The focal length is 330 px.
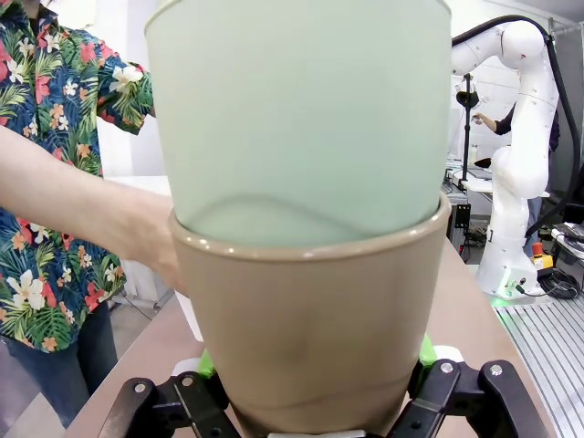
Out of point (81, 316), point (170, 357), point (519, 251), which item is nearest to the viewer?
point (170, 357)

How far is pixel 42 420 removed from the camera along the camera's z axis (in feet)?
3.532

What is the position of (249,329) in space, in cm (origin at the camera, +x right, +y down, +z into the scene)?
(-1.0, 2.4, 7.4)

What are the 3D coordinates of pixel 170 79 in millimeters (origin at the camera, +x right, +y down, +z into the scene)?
(-27, -31, 63)

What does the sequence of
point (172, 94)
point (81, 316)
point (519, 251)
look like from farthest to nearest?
point (519, 251)
point (81, 316)
point (172, 94)

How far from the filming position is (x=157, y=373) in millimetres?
404

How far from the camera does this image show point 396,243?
6.6 cm

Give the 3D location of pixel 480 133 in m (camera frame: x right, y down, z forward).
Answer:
(1.954, -0.972, 2.993)

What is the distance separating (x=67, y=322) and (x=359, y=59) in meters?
0.666

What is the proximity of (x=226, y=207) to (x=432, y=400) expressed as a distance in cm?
7.5

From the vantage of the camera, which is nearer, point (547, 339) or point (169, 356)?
point (169, 356)

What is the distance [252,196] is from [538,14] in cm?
524.3

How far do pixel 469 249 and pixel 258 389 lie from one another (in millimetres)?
3514

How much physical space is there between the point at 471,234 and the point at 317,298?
12.955 ft

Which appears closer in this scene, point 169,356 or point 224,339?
point 224,339

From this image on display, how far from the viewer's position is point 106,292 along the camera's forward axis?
635mm

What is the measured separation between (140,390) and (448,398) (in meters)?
0.092

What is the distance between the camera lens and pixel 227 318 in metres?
0.075

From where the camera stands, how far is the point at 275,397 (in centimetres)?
8.2

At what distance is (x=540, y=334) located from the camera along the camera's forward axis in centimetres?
62.1

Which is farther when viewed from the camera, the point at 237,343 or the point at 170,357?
the point at 170,357

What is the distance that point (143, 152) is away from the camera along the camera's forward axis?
5.959 feet

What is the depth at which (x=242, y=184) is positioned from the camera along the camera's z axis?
0.213 feet
